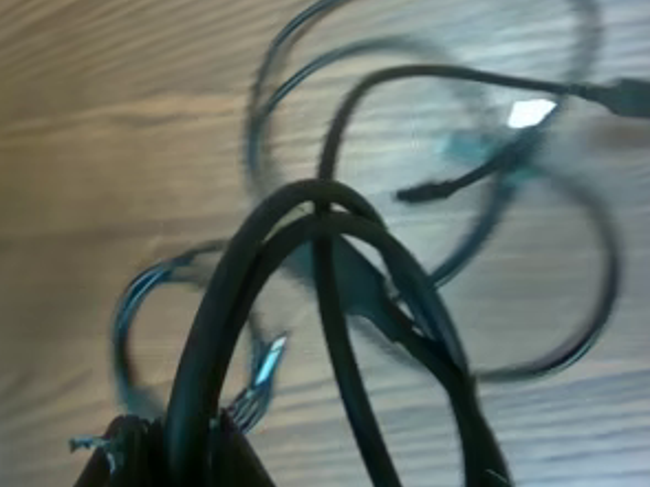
Compared with the point at (x=25, y=307), is the point at (x=637, y=62) farther from the camera?
Answer: No.
Estimate the real-world distance between the point at (x=153, y=448) and the point at (x=111, y=322).
Answer: 37.1 cm.
Can you tell me whether the point at (x=153, y=448) or the point at (x=386, y=336) is closer to the camera?
Answer: The point at (x=153, y=448).
Give me the range from the camera to the point at (x=111, y=322).
Answer: 43.4 cm.
need distance the point at (x=547, y=217) to the point at (x=637, y=62)
Answer: 8.1 cm.
What's the camera depth reading for the point at (x=547, y=217)?
Answer: 37.0 cm.
